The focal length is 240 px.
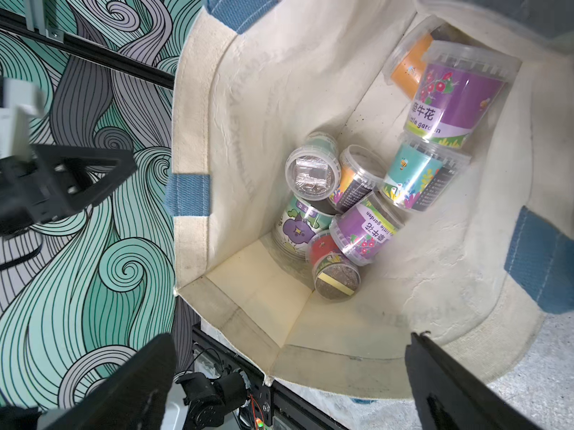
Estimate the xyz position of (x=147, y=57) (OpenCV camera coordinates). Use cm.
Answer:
(-39.9, -42.0, 68.0)

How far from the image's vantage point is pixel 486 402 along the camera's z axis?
56mm

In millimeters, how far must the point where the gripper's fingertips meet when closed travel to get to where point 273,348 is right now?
157

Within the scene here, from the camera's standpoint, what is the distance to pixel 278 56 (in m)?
0.21

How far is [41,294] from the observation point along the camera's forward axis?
1.847 feet

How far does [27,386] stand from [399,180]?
0.86 metres

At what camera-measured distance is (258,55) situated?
20.1 cm

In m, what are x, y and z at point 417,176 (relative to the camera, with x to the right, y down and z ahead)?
(0.122, -0.034, 0.228)

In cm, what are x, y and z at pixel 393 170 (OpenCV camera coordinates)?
(11.0, -4.3, 25.1)

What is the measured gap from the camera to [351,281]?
0.29m

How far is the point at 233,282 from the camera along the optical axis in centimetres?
27.6

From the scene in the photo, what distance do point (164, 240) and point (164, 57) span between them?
0.51 meters

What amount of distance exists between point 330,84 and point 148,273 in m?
0.72

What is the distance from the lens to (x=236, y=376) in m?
0.53

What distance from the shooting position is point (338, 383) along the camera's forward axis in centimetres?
20.5

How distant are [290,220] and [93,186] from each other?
0.772ft

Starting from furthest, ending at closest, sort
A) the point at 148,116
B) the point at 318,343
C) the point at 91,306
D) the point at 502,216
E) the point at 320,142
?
the point at 148,116 > the point at 91,306 > the point at 320,142 > the point at 318,343 > the point at 502,216

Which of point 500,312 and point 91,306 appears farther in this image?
point 91,306

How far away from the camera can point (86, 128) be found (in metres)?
0.64

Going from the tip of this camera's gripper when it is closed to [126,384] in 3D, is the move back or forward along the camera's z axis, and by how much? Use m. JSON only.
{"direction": "back", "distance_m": 0.023}

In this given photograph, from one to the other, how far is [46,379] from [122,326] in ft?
0.54

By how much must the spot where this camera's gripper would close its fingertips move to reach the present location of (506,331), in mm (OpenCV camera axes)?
(132, 16, 51)

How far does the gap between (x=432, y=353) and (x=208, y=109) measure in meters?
0.22

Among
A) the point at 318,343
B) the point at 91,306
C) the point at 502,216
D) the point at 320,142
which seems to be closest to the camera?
the point at 502,216

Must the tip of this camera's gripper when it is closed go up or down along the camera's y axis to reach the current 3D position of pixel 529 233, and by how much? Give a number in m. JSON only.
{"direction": "up", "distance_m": 0.041}

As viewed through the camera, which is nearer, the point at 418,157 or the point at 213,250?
the point at 418,157

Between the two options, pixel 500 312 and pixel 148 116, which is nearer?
pixel 500 312
